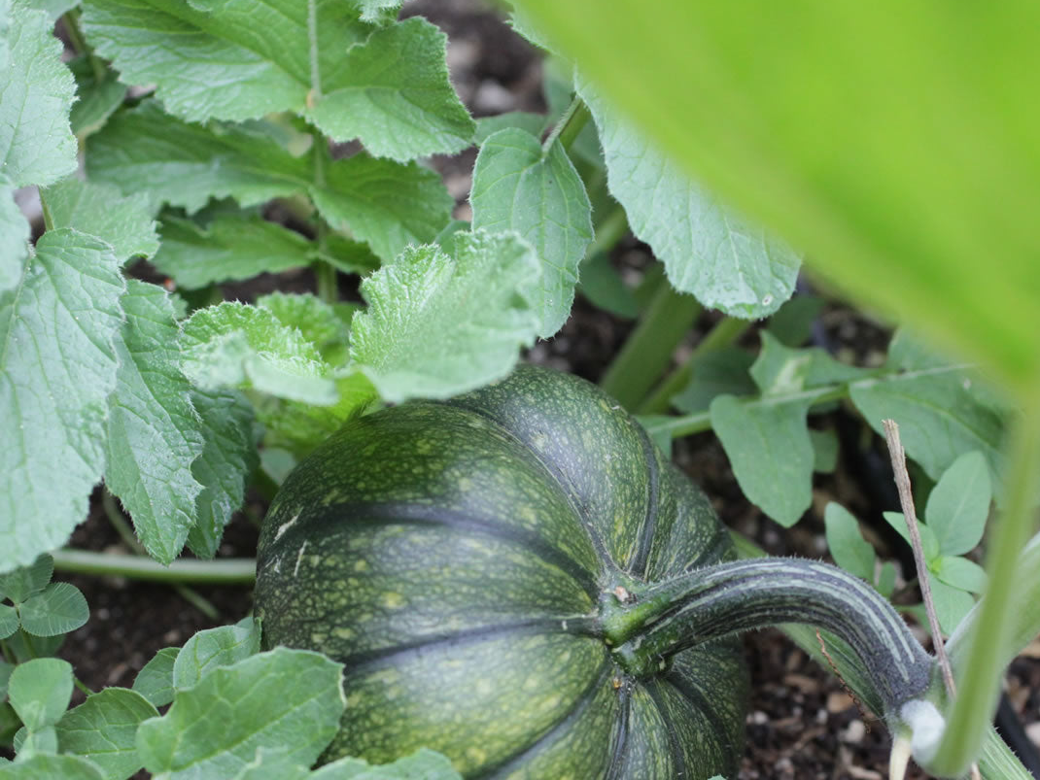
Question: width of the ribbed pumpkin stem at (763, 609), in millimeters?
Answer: 21

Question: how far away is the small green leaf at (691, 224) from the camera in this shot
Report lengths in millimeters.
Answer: 582

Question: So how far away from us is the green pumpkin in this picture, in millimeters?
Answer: 540

